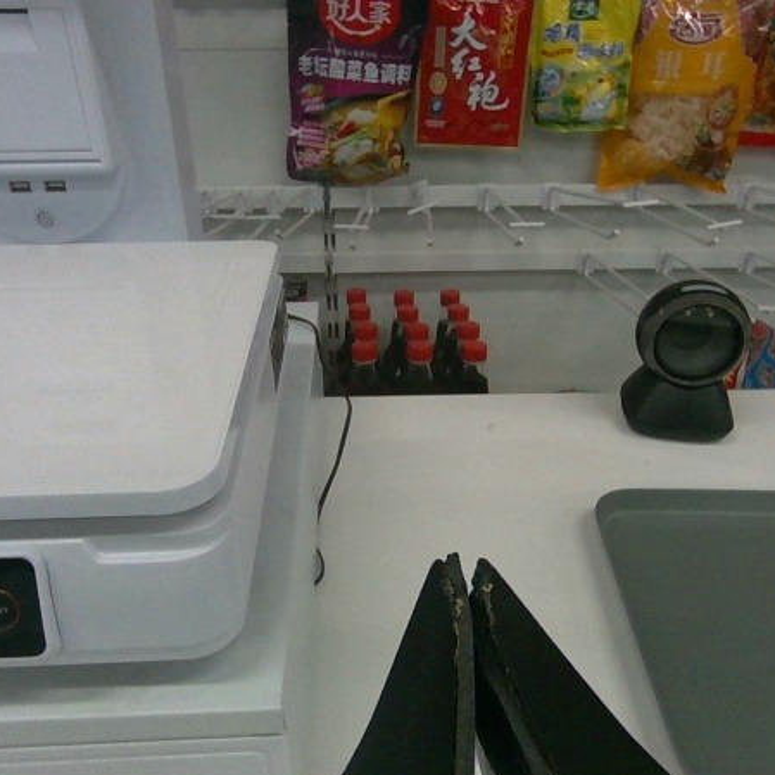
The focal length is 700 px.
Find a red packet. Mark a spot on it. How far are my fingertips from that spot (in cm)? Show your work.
Where the fingertips would meet: pixel (459, 585), depth ≈ 10.0 cm
Red packet: pixel (477, 42), depth ≈ 90.2 cm
Ahead = object depth − fingertip depth = 90.2 − 10.0 = 80.2 cm
Right of the fingertips ≈ 9.3 cm
Down from the fingertips ≈ -52.6 cm
Straight-line distance = √(ahead² + right² + down²) = √(80.2² + 9.3² + (-52.6)²) = 96.4 cm
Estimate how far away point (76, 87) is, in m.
0.457
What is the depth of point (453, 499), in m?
0.548
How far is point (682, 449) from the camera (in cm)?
61.4
